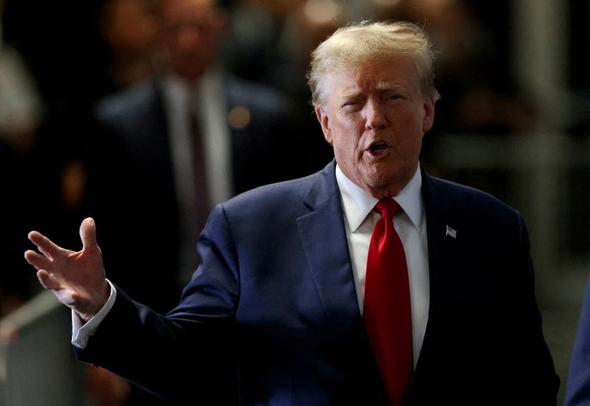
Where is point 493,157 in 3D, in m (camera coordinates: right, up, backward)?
(1.17, 0.27, -13.74)

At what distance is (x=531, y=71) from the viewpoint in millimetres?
15664

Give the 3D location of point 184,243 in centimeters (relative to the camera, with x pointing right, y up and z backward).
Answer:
(-41, -15, -866)

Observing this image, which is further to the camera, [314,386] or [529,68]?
[529,68]

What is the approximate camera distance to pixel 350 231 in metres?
5.74

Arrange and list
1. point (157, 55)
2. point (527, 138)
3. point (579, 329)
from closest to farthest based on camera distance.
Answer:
1. point (579, 329)
2. point (157, 55)
3. point (527, 138)

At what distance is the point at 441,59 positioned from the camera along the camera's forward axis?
1063 cm

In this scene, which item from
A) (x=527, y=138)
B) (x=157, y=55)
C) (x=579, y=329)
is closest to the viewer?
(x=579, y=329)

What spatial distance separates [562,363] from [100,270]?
25.6 ft

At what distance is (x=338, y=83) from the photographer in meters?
5.64

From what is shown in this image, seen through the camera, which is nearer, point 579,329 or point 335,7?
point 579,329

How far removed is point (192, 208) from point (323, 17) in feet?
4.09

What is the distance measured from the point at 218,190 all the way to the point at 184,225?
24cm

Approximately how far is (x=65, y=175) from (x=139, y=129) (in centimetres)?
58

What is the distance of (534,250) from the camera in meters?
14.9

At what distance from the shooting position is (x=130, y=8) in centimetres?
1158

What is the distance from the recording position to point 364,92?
557 cm

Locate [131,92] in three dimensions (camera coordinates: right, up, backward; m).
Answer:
(-0.65, 0.44, -9.26)

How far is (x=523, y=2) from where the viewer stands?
50.8ft

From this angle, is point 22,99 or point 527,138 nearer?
point 22,99

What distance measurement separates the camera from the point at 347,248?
5625mm

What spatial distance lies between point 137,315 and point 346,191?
0.70 m

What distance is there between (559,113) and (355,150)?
9686 mm
